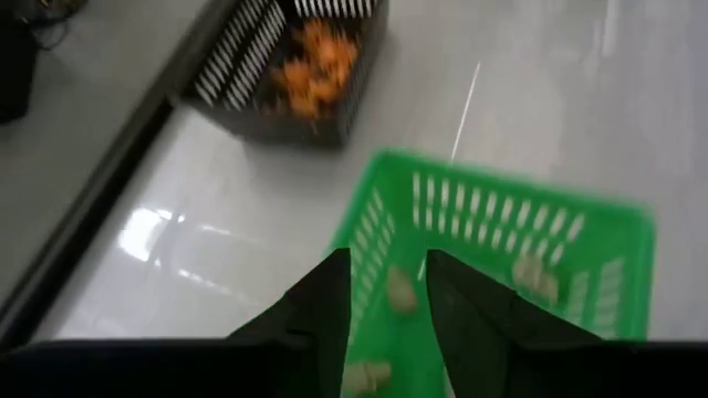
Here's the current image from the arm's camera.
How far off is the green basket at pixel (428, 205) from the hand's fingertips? 0.071 m
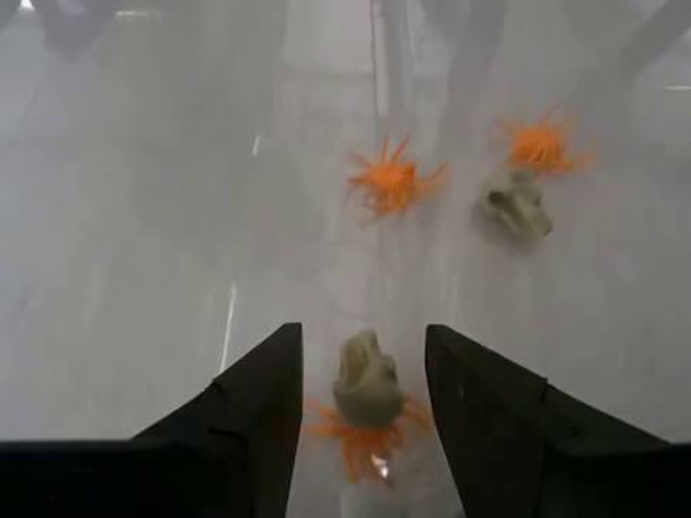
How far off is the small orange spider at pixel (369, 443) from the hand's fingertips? 0.024 m
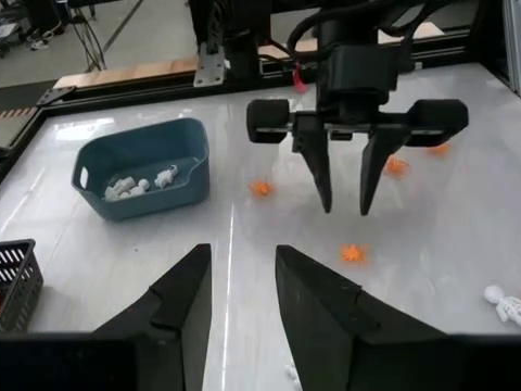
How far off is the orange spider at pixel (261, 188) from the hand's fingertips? 0.304 m
